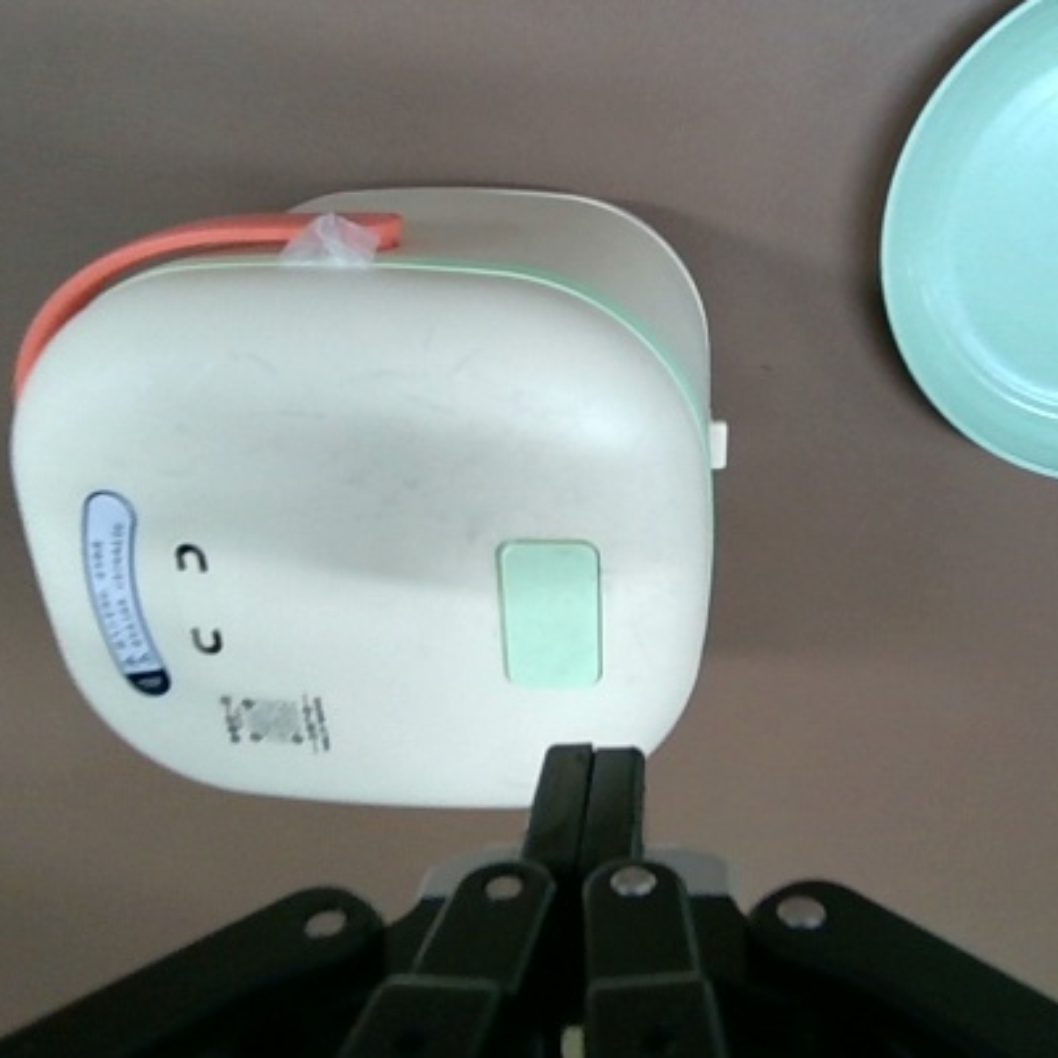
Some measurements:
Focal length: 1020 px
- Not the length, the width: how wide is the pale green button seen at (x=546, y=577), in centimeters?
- 2.4 cm
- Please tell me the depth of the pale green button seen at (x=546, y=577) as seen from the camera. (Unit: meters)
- 0.257 m
